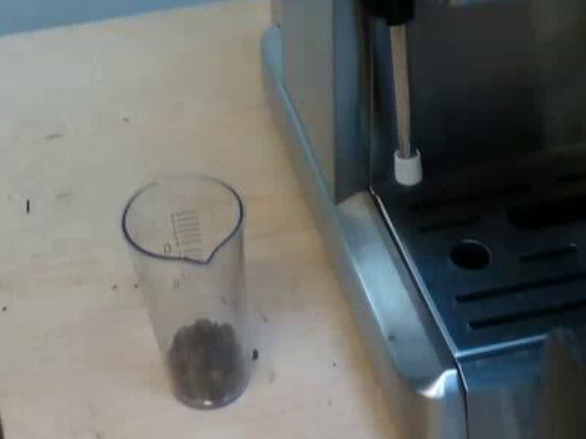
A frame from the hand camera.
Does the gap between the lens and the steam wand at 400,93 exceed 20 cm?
Yes.
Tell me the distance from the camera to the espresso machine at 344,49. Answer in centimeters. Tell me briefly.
Close to 41.3 cm.
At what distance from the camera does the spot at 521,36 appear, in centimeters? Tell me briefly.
The camera is 42.5 cm from the spot at 521,36.
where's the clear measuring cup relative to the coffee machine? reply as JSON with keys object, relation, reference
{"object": "measuring cup", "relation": "next to", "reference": "coffee machine"}
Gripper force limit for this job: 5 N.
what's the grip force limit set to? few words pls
5 N max
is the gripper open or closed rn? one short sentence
Can't tell, the gripper's jaws aren't clearly visible in this view.
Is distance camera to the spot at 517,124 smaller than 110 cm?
Yes.
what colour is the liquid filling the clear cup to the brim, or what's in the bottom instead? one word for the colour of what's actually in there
Brown
